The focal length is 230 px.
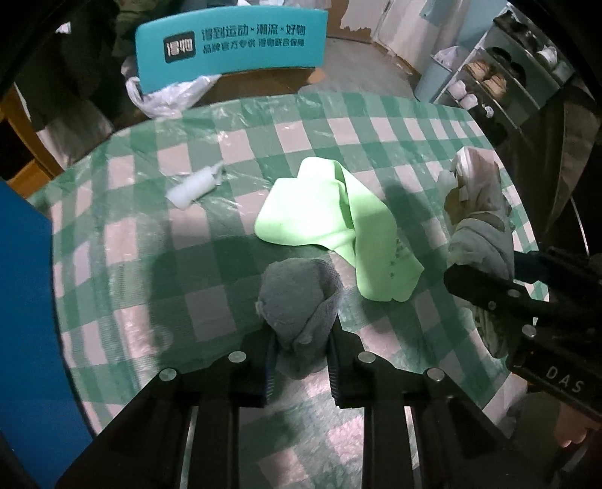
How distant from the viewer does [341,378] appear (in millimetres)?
71

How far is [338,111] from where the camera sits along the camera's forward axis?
220mm

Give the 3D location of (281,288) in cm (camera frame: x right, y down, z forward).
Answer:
(-0.8, 1.6, 10.1)

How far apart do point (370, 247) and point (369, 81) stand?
1157mm

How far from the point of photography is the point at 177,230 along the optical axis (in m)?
0.16

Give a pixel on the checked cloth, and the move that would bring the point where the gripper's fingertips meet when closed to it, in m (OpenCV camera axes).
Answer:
(211, 286), offset (-0.063, -0.011, 0.025)

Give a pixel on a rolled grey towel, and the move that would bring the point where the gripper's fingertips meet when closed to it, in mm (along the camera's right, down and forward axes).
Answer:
(297, 301), offset (-1, -14, -32)

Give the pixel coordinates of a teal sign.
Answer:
(230, 41)

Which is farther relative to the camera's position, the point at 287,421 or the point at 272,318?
the point at 287,421

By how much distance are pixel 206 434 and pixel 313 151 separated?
8.85 inches

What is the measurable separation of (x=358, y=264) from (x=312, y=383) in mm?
103

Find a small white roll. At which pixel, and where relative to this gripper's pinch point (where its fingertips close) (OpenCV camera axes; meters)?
(196, 186), offset (-0.079, -0.086, 0.029)

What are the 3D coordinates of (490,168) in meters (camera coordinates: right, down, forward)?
(0.132, -0.059, 0.111)

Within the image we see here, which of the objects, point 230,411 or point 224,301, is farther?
point 224,301

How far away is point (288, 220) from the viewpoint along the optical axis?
183mm

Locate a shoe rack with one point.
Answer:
(500, 72)

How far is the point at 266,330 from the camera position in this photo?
0.10 metres

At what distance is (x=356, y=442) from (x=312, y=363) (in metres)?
0.12

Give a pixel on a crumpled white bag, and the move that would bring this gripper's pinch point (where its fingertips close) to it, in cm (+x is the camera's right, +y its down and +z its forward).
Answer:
(166, 94), offset (-21.8, -29.4, 13.2)

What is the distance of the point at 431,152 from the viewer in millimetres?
253

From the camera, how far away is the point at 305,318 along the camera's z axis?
95 mm

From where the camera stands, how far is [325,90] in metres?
0.78
